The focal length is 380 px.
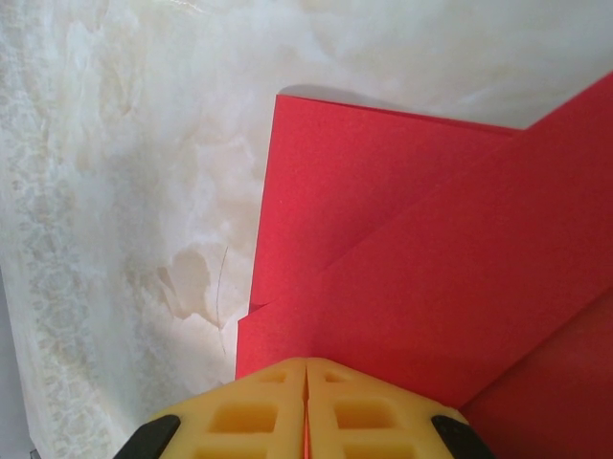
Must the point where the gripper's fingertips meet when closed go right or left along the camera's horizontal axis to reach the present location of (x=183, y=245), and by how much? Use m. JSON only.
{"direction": "left", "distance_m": 0.045}

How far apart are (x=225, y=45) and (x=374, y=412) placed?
0.10 m

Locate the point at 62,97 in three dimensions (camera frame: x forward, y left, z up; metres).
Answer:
(0.208, 0.136, 0.076)

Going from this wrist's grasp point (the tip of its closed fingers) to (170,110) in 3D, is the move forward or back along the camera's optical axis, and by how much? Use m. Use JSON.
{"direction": "forward", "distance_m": 0.034}

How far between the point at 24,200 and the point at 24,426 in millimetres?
399

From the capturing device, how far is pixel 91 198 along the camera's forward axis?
197 mm

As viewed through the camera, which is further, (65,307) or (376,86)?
(65,307)

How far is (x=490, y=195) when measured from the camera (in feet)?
0.20

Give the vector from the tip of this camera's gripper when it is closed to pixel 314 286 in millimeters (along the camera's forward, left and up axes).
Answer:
(-3, -1, 23)

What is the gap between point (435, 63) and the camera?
0.210ft

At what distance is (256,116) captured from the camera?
97 millimetres

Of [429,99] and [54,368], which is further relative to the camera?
[54,368]

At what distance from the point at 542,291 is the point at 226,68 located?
0.09 meters

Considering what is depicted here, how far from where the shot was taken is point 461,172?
0.06m

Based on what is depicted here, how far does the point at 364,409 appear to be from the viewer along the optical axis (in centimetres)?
7.0

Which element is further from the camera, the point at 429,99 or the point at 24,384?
the point at 24,384

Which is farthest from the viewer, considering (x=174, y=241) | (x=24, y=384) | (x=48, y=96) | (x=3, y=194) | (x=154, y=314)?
(x=24, y=384)

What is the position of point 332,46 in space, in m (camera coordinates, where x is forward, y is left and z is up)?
(0.078, -0.005, 0.039)

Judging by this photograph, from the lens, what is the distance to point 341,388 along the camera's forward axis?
73mm

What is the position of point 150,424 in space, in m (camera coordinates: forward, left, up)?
(0.061, 0.026, -0.031)

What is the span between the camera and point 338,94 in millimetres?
79

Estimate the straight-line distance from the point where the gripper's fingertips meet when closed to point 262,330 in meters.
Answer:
0.02

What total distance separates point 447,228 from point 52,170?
26.4 centimetres

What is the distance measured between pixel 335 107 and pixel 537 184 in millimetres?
41

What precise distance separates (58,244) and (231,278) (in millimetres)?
206

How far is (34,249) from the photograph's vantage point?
31.8 cm

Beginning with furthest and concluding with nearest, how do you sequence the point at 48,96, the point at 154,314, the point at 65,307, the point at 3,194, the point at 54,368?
the point at 3,194
the point at 54,368
the point at 65,307
the point at 48,96
the point at 154,314
